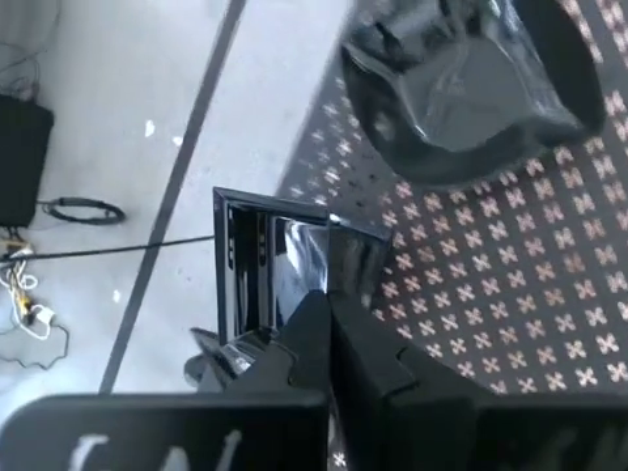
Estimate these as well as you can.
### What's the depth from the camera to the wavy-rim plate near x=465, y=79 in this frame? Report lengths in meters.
0.19

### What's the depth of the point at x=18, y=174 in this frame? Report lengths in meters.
1.87

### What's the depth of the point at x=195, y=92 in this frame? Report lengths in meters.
1.54

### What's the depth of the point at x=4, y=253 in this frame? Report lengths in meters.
2.02

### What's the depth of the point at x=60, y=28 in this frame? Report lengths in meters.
1.90

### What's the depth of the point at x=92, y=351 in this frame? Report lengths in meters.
1.80

